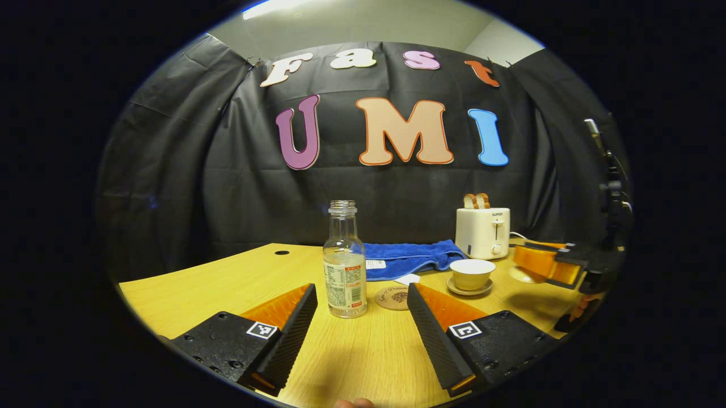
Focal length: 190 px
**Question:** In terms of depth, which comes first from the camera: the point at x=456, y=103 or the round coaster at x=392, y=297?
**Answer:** It's the round coaster at x=392, y=297.

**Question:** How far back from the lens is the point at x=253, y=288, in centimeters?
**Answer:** Close to 32.7 centimeters.

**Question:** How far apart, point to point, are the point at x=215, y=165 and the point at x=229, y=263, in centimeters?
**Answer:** Just about 55.2 centimeters.

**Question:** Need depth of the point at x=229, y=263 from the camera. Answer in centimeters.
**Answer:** About 45.6 centimeters.

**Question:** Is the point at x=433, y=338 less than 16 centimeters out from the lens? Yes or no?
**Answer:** yes

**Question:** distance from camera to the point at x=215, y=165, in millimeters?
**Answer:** I'd estimate 645 millimeters.

